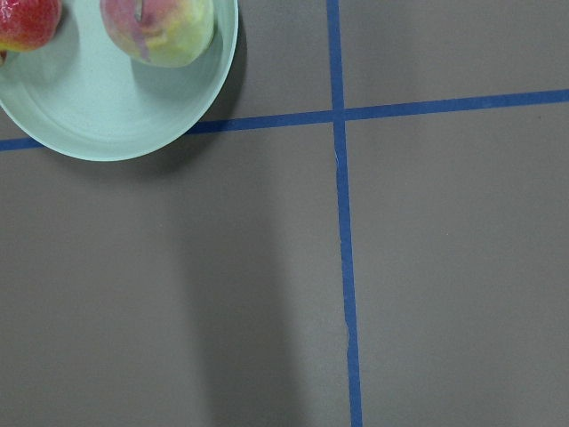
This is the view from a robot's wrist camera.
Assess if the spot at (117, 161) is at a larger distance from the camera than the peach located at (161, 27).
(A) No (B) Yes
Answer: B
Give the depth of the green plate located at (98, 116) relative to the camera.
(A) 21.5 cm (B) 36.6 cm
Answer: B
Any idea how far the spot at (369, 363) is from the spot at (18, 349)?
(A) 20.5 cm (B) 12.4 cm (C) 33.9 cm
Answer: C
Quick one: depth of the spot at (431, 28)?
(A) 33.9 cm (B) 16.4 cm (C) 23.6 cm (D) 11.4 cm
Answer: A
depth from camera for the spot at (151, 28)
(A) 29.2 cm (B) 18.7 cm
Answer: A
